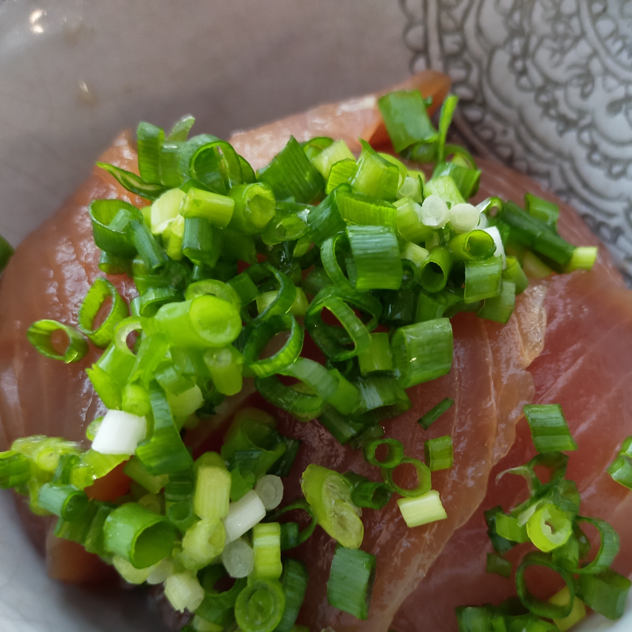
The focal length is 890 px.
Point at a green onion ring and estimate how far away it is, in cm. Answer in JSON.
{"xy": [346, 320], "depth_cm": 11.0}
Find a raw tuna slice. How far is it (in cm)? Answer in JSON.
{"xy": [598, 409], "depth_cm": 12.7}
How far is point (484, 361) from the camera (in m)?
0.119
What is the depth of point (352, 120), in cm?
14.1
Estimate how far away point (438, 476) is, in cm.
11.6
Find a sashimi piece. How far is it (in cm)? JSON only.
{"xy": [35, 375], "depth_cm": 12.4}
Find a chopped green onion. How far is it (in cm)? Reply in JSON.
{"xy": [163, 439], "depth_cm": 10.5}
